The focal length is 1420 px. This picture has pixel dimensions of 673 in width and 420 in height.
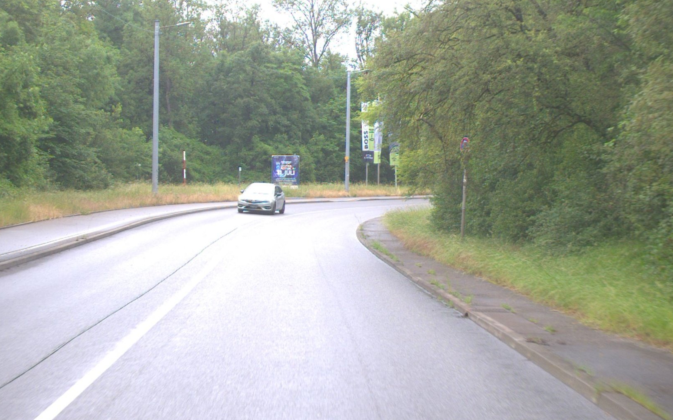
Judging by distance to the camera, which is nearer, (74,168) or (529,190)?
(529,190)

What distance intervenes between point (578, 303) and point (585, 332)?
3.09 m

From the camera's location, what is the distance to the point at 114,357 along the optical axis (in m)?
13.4

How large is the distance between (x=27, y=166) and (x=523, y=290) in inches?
1279

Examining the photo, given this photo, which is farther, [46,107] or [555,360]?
[46,107]

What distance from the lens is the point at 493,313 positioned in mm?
18333

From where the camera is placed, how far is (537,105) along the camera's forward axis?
28.3m

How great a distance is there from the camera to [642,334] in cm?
1530

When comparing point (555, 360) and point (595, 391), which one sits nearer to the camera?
point (595, 391)

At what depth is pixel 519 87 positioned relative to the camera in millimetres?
28491

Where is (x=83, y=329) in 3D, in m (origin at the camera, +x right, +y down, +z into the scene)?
(-2.85, 1.33, 15.91)

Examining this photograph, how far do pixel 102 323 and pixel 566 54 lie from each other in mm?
15088

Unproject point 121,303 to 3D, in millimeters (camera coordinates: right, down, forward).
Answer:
(-2919, 1267, 19238)

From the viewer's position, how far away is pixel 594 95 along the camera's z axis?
28.7 meters

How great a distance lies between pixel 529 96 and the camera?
28141mm

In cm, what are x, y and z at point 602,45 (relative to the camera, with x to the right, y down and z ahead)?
(561, -346, 3006)

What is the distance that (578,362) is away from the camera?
12.6m

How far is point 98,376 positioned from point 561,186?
23.7m

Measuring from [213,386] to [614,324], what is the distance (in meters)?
6.44

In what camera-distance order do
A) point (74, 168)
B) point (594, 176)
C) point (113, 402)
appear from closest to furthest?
1. point (113, 402)
2. point (594, 176)
3. point (74, 168)

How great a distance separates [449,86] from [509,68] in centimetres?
654

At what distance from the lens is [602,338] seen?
1541 centimetres

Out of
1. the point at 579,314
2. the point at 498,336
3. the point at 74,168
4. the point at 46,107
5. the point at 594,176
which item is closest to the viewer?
the point at 498,336
